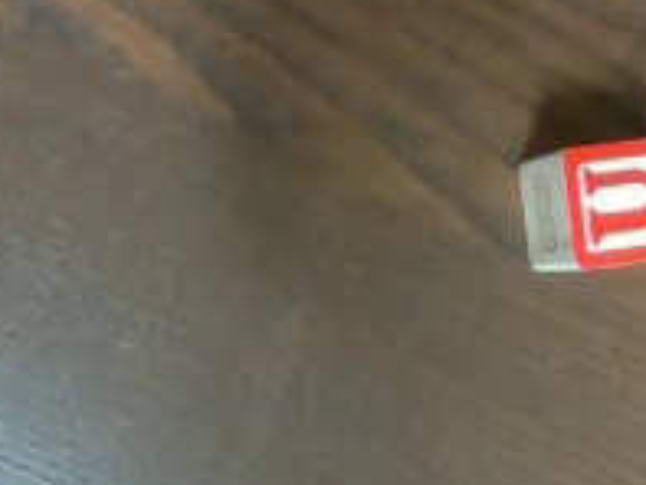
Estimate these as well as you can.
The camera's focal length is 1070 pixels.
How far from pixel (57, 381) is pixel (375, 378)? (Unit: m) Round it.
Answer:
0.08 m
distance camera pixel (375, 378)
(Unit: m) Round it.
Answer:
Roughly 0.29 m from the viewpoint.
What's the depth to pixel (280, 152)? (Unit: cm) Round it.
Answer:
Maybe 28 cm.
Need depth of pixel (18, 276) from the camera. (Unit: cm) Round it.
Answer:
It's roughly 27 cm from the lens.
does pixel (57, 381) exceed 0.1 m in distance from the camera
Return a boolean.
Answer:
true
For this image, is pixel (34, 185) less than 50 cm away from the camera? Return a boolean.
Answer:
true
